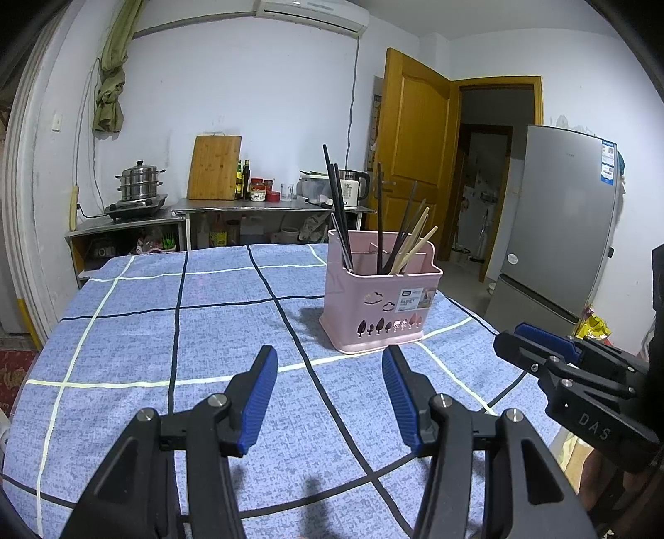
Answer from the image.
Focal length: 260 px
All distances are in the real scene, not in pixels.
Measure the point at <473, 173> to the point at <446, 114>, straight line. That's roughly 1987 mm.
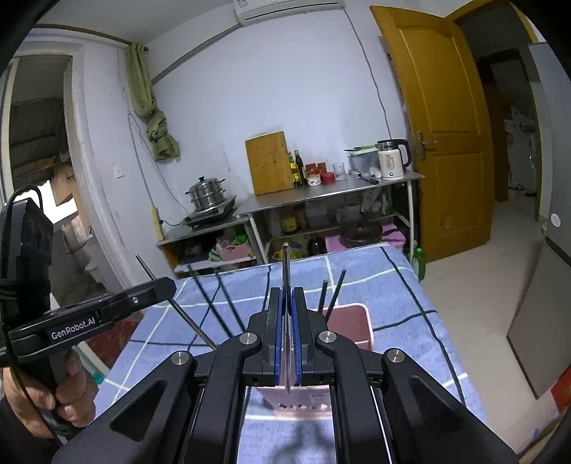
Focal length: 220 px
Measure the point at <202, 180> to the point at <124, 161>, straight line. That's roughly 606 mm.
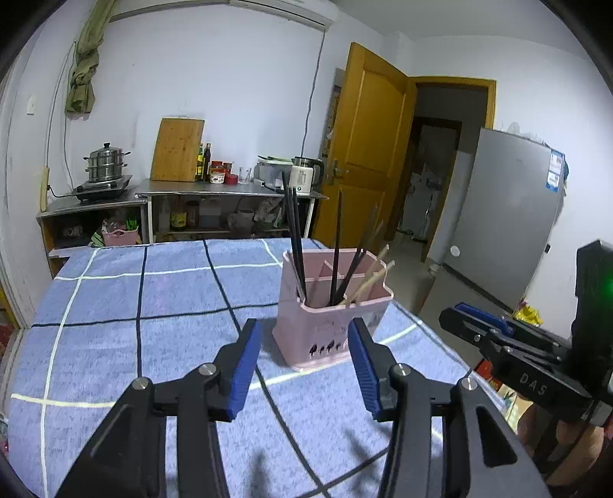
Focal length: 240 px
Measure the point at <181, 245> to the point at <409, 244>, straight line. That's roughly 3604 mm.
